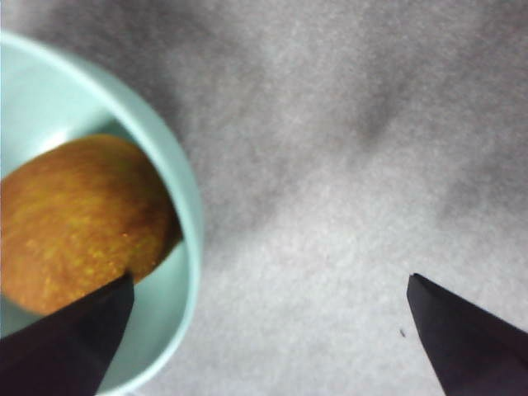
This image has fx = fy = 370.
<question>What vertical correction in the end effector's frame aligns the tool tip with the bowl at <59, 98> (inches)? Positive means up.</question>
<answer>2.2</answer>
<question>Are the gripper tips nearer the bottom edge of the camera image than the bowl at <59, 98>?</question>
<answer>yes</answer>
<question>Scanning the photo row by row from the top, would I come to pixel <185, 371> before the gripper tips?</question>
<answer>no</answer>
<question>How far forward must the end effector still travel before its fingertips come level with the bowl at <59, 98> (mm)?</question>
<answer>42</answer>
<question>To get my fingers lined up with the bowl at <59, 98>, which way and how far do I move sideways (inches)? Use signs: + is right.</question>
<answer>-3.2</answer>
